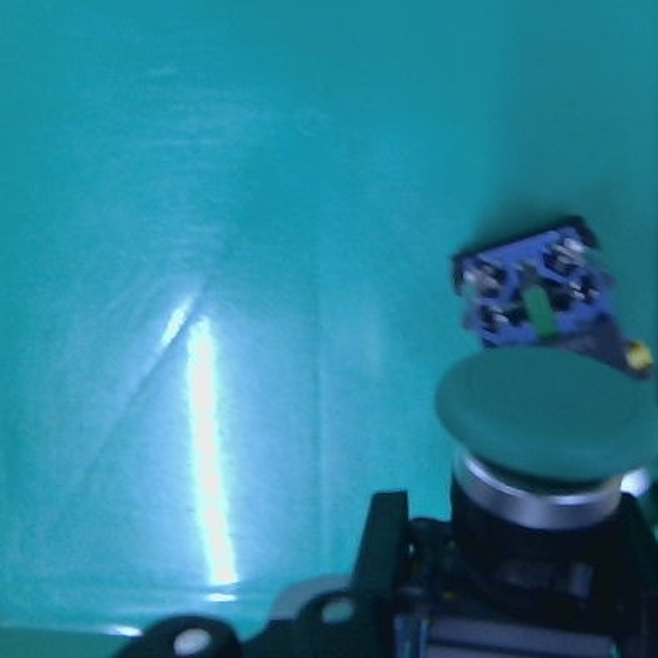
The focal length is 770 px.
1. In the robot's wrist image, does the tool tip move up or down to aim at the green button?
Up.
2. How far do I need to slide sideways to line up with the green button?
Right 6 millimetres.
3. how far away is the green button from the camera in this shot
Around 138 millimetres.
